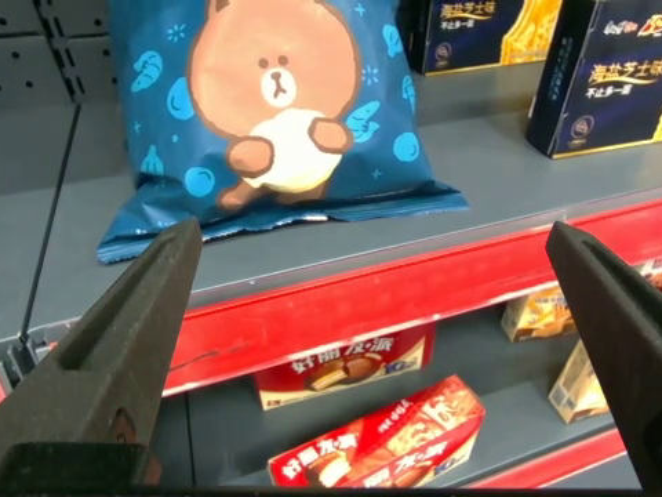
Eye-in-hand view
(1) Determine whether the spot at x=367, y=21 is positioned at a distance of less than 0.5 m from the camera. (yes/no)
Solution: Yes.
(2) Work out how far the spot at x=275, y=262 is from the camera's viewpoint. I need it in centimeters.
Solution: About 24.6 cm.
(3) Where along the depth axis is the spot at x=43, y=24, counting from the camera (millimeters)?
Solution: About 380 mm.
